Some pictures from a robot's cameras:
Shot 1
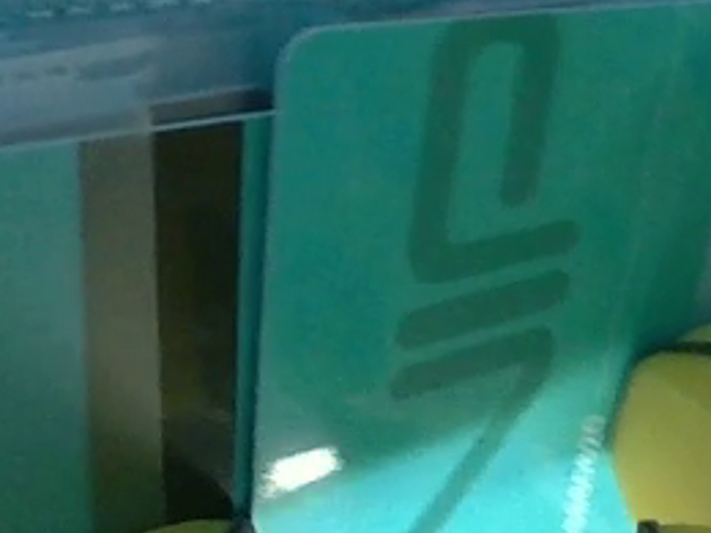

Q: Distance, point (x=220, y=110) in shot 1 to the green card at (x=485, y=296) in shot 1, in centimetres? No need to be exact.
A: 3 centimeters
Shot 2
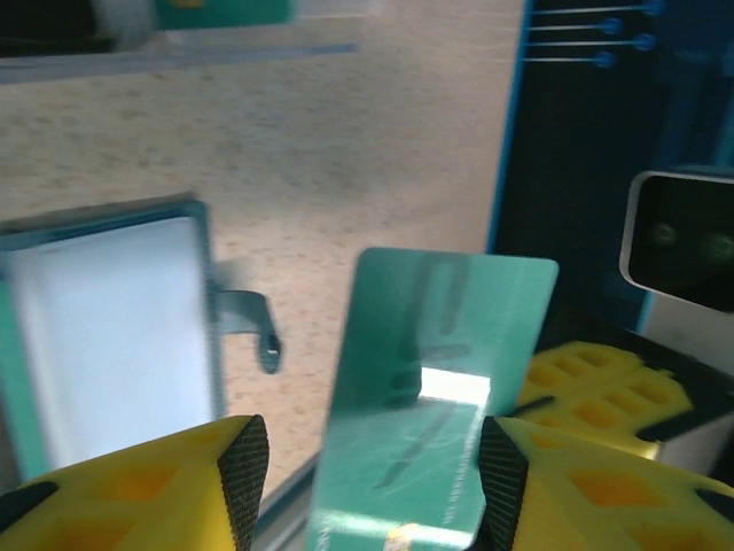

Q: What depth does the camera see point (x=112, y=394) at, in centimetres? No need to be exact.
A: 15 centimeters
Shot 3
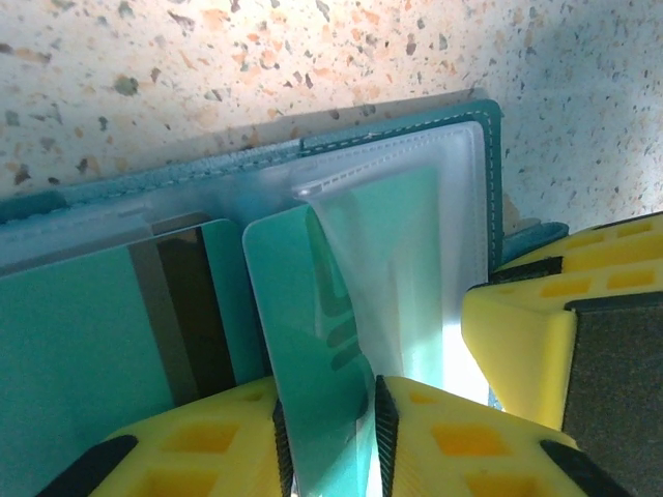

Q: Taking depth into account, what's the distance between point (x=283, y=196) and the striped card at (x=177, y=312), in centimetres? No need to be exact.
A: 3 centimeters
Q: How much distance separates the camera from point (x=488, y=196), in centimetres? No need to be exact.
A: 11 centimeters
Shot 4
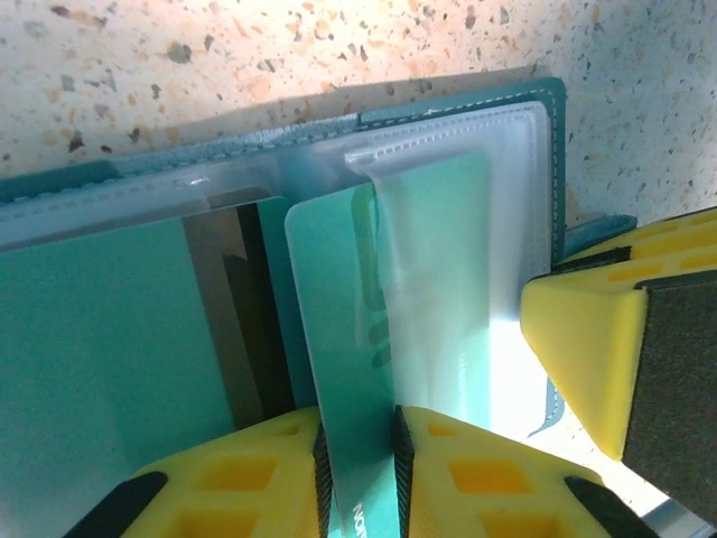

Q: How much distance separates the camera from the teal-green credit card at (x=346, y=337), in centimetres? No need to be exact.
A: 8 centimeters
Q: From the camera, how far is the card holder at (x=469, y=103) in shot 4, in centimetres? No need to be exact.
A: 10 centimeters
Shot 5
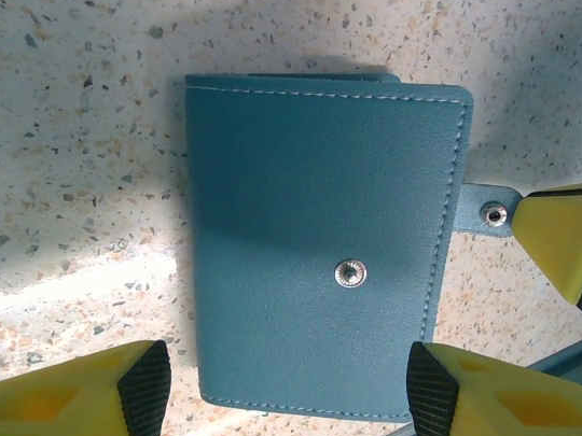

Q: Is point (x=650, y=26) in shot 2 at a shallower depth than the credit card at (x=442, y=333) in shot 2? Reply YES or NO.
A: NO
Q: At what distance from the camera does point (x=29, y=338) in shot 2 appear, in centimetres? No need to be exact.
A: 13 centimeters
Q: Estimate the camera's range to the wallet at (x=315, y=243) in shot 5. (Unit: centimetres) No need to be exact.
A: 12 centimeters
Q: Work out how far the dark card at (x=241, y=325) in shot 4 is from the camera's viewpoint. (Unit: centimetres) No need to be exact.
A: 8 centimeters
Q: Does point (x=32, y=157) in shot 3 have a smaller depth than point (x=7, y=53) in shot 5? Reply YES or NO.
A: YES
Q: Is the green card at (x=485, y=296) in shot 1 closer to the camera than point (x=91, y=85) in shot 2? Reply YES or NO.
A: YES
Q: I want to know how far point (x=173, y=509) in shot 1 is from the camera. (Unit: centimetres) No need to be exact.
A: 9 centimeters
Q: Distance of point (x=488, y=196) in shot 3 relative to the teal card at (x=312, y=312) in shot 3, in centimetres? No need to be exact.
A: 6 centimeters
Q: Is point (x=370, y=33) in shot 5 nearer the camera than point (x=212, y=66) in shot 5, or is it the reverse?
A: point (x=212, y=66) in shot 5
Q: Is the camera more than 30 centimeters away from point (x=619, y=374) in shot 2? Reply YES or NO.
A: NO
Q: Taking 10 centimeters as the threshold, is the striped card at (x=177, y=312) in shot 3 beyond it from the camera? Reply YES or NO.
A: NO
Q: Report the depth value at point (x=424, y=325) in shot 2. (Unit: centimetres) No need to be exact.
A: 10 centimeters
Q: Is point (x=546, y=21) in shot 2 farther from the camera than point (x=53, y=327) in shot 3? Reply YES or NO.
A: YES
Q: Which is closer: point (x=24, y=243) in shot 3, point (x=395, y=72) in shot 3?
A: point (x=24, y=243) in shot 3
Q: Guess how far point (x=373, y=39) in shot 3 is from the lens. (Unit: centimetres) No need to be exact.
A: 9 centimeters
